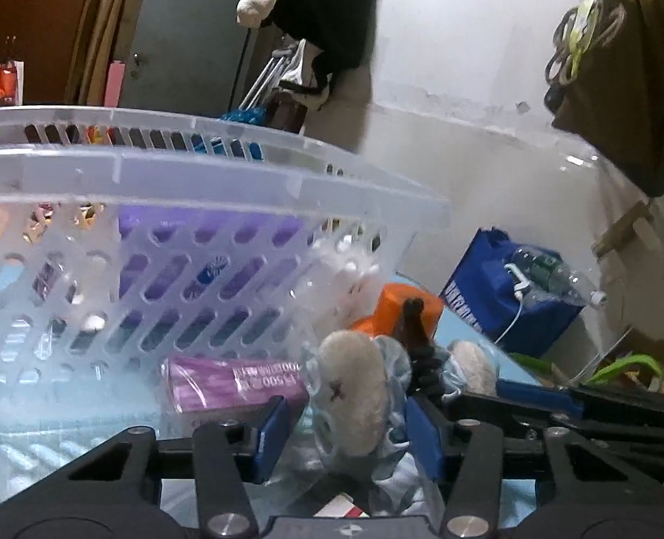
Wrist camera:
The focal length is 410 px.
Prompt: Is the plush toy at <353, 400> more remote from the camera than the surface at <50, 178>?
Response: yes

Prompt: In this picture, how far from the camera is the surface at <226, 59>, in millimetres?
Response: 2300 mm

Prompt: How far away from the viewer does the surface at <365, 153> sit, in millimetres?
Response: 1236 mm

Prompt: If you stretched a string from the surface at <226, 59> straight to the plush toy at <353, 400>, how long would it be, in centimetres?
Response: 266.6 cm

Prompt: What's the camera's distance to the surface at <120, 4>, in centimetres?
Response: 182.6 cm

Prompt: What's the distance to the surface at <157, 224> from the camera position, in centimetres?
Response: 13.5 cm

